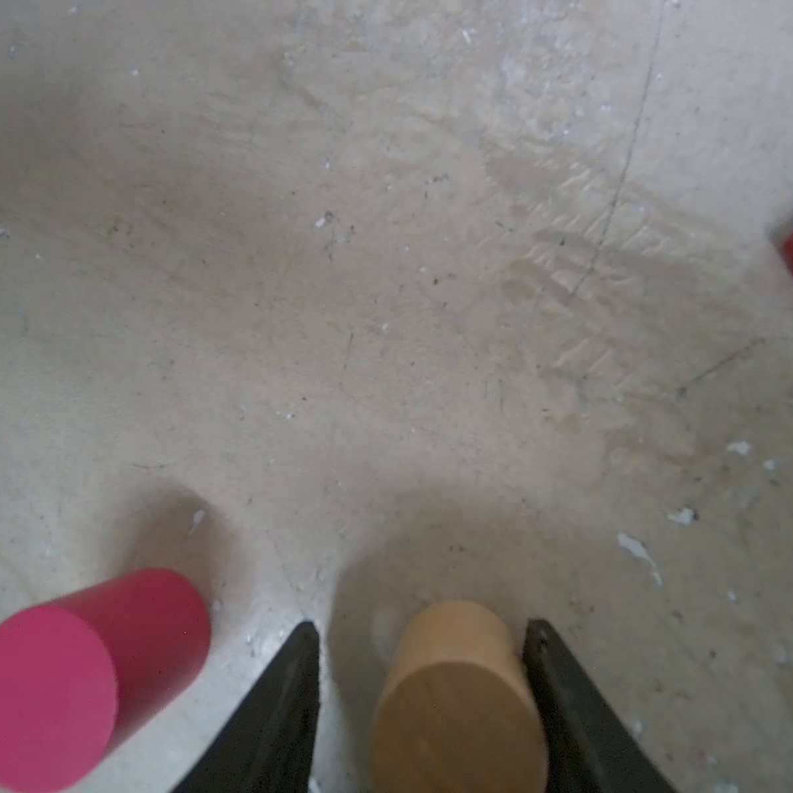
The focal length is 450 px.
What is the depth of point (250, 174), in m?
0.121
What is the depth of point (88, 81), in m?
0.129
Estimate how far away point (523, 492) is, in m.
0.106
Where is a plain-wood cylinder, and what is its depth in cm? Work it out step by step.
Position in the image: (458, 731)
Edges: (380, 697), (532, 697)
Apparent span = 532 - 380 = 152 px
Physical span ≈ 2.5 cm
Distance = focal length × physical span / apparent span = 450 × 2.5 / 152 = 7.4 cm
